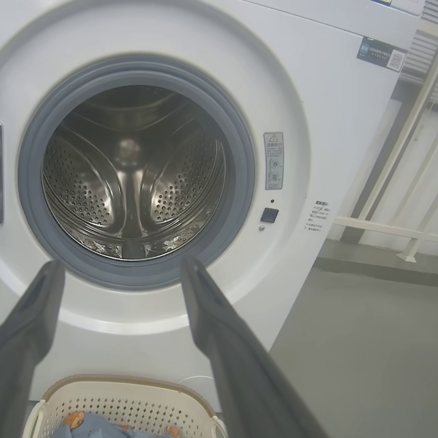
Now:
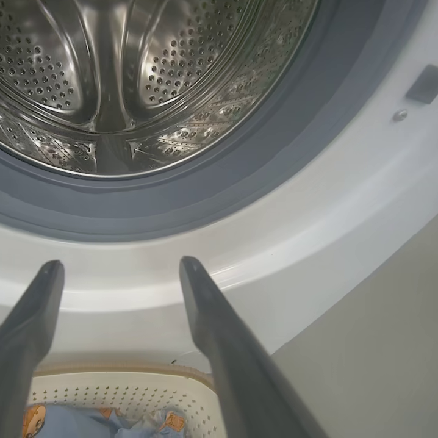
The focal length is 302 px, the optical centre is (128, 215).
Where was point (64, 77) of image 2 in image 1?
[104, 206]
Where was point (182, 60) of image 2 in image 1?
[176, 196]
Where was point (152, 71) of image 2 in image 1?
[158, 202]
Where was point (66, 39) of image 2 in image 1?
[106, 184]
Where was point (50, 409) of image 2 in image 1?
[86, 414]
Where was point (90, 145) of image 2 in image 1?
[118, 246]
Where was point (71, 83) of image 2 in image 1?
[108, 209]
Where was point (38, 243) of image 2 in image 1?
[93, 288]
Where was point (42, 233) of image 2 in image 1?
[99, 284]
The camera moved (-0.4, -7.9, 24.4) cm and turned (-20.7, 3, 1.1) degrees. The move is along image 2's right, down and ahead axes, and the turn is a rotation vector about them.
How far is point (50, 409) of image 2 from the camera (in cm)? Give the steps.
In image 1: (86, 414)
Lens distortion: small
Without the rotation = (86, 414) rotated by (20.7, -3, -1.1) degrees = (79, 285)
Parallax in y = 285 - 409 = -124 px
Pixels from centre = 285 - 215 = 70 px
Depth = (focal length * move down - pixels from centre * move ahead) / parallax = (302 * (-7.9) - 70 * 24.4) / (-124) = (-2385.8 - 1708) / (-124) = -4093.8 / (-124) = 33.0 cm
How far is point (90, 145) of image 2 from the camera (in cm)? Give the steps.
In image 1: (118, 246)
Lens distortion: small
Without the rotation = (118, 246) rotated by (20.7, -3, -1.1) degrees = (101, 135)
Parallax in x = 101 - 90 = 11 px
Pixels from centre = 101 - 128 = -27 px
Depth = (focal length * move right - pixels from centre * move ahead) / parallax = (302 * (-0.4) - (-27) * 24.4) / 11 = (-120.8 - (-658.8)) / 11 = 538 / 11 = 48.9 cm
